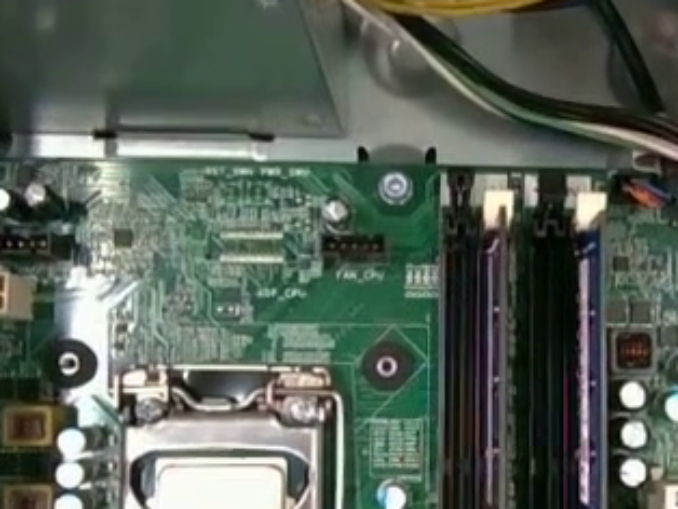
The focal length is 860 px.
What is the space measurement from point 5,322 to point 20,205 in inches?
1.10

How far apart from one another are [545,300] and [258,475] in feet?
0.256

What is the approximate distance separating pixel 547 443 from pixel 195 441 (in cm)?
8.2

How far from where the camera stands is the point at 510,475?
19.4 centimetres

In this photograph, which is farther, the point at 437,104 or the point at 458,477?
the point at 437,104

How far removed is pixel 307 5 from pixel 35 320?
105 millimetres

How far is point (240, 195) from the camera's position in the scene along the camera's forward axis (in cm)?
21.6

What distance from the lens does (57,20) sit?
0.545 feet

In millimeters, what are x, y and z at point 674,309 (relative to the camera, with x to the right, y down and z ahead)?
(82, 13, 200)

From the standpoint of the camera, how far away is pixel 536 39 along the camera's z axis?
226 millimetres

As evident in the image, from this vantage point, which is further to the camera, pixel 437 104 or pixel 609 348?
pixel 437 104

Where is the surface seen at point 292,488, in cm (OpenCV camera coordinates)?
(-1.1, 5.4, 19.8)

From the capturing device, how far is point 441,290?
0.672ft

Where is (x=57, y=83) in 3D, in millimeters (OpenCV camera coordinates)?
(-59, -36, 198)

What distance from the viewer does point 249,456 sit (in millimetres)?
200

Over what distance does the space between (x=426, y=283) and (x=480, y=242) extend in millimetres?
17

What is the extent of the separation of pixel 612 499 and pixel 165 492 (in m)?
0.104

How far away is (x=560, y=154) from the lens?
0.216 m

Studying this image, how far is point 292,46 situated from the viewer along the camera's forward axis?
0.559 ft

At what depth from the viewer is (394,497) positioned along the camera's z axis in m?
0.199
